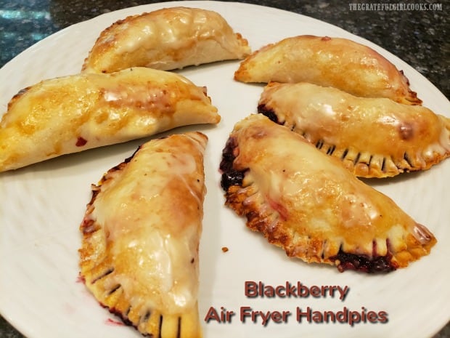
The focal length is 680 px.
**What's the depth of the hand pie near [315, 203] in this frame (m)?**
Roughly 0.344 m

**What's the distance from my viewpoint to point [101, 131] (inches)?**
Roughly 15.0 in

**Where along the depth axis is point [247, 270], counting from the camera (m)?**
Roughly 0.339 m

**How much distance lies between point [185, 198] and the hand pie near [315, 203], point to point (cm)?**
Roughly 6.6 cm

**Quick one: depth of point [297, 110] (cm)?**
Roughly 40.7 cm

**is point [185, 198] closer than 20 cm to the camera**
No

